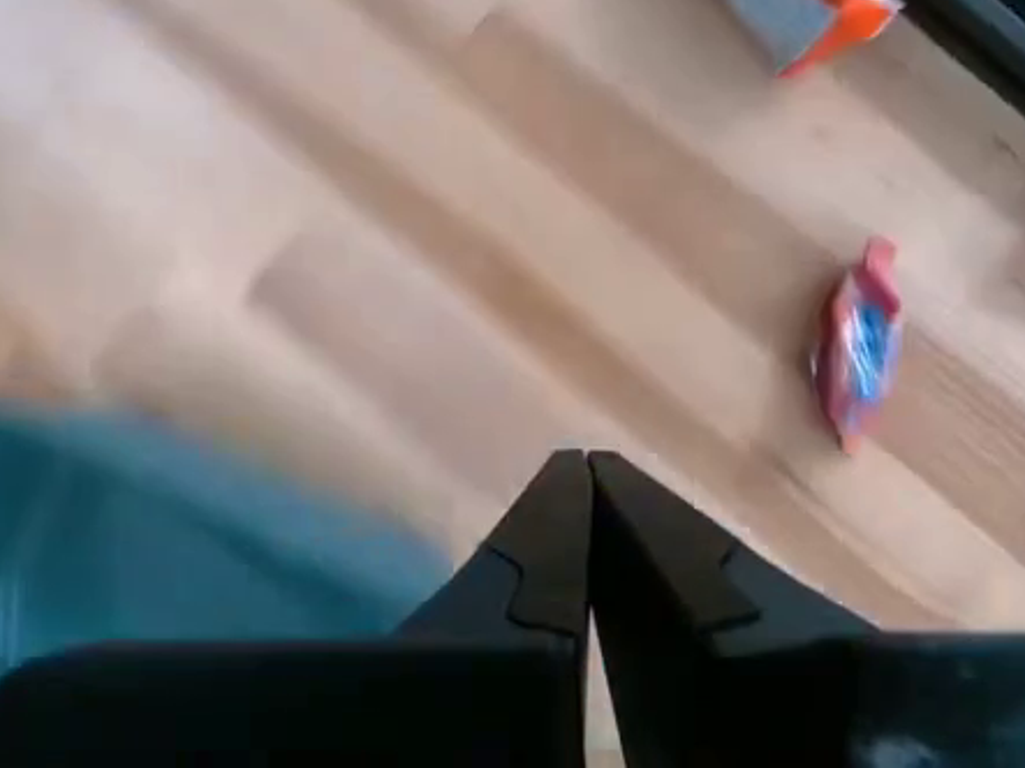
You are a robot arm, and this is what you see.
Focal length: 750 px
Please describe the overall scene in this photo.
The photo looks down on a wooden surface made of light and medium brown strips, with dark gripper fingers reaching in from the bottom edge. Several items are spread around the surface, some of them only partly in view. Parts of the image, especially towards the left, are blurred.
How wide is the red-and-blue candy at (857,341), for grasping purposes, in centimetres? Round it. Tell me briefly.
Looks like 2 centimeters.
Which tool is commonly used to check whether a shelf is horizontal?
A spirit level
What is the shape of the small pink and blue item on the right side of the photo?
It is elongated, wide in the middle and narrowing towards both ends.
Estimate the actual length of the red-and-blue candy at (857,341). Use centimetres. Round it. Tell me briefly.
6 centimeters, roughly.
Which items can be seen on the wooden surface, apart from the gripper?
A small wrapped item, a teal container, a grey-and-orange object and a dark-edged object
